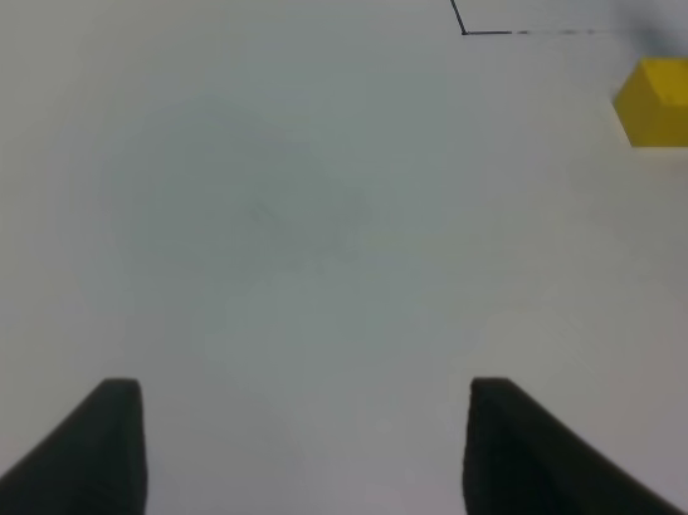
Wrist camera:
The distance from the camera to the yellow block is 0.470 m.
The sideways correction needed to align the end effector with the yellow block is 0.219 m right.
